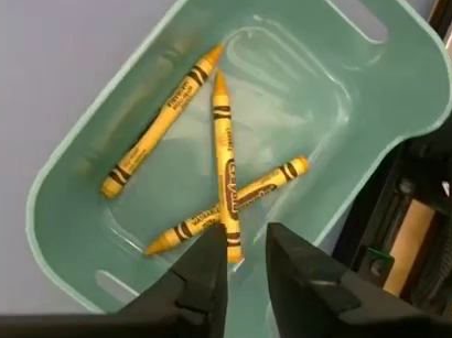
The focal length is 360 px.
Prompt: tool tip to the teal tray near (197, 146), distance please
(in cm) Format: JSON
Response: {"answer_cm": 8.1}

